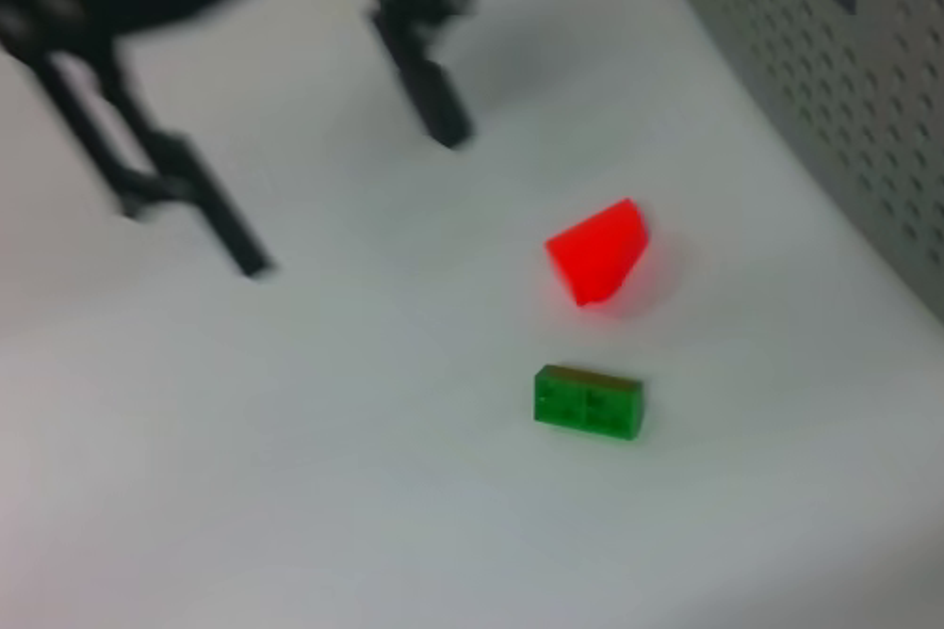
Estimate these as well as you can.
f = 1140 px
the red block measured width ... 33 mm
